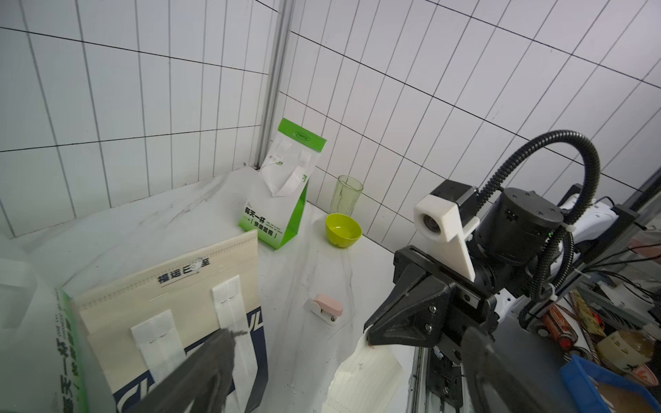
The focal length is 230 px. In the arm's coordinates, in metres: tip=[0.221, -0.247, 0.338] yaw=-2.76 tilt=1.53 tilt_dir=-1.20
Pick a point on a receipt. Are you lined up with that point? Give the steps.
Receipt: pixel (366, 382)
Spot straight below the gripper: below the picture
Error right in the picture ≈ 0.064 m
Error up in the picture ≈ 0.049 m
Picture right, in the arm's axes = (cos(yaw), sin(yaw)) = (cos(-2.76), sin(-2.76)) = (-0.928, -0.372)
Picture up, in the arm's axes = (-sin(yaw), cos(yaw)) = (0.372, -0.928)
Move = error right · picture right + error up · picture up = 0.064 · (-0.928, -0.372) + 0.049 · (0.372, -0.928) = (-0.041, -0.069) m
Goal = tip + move = (0.221, -0.247) + (-0.041, -0.069) = (0.180, -0.316) m
Length of the move = √((-0.041)² + (-0.069)²) = 0.080 m
Lined up (within 0.02 m)? 0.080 ≥ 0.02, so no
